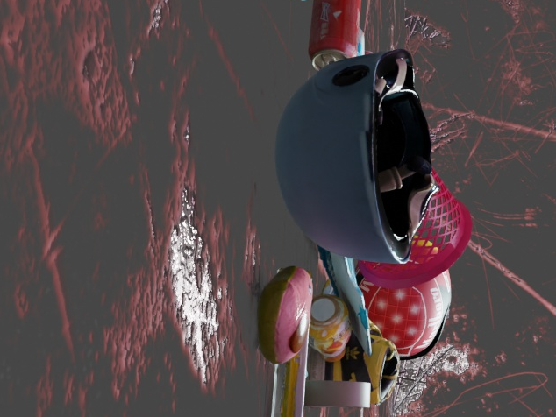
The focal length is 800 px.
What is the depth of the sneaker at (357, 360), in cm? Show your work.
Opposite edges: (310, 373), (399, 372)
True size across the view: about 13.0 cm
Size in the image = sqrt((399 - 310)^2 + (373 - 372)^2) = 89 px
Distance = focal length * true size / size in the image = 800 * 13.0 / 89 = 116.9 cm
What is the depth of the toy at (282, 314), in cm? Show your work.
Opposite edges: (290, 265), (278, 364)
True size across the view: about 10.0 cm
Size in the image = sqrt((290 - 278)^2 + (364 - 265)^2) = 100 px
Distance = focal length * true size / size in the image = 800 * 10.0 / 100 = 80.0 cm
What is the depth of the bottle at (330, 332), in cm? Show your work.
Opposite edges: (333, 295), (327, 361)
True size across the view: about 8.9 cm
Size in the image = sqrt((333 - 327)^2 + (361 - 295)^2) = 66 px
Distance = focal length * true size / size in the image = 800 * 8.9 / 66 = 107.9 cm
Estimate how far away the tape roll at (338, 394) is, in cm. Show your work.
Opposite edges: (305, 392), (370, 395)
True size across the view: about 8.2 cm
Size in the image = sqrt((370 - 305)^2 + (395 - 392)^2) = 65 px
Distance = focal length * true size / size in the image = 800 * 8.2 / 65 = 100.9 cm
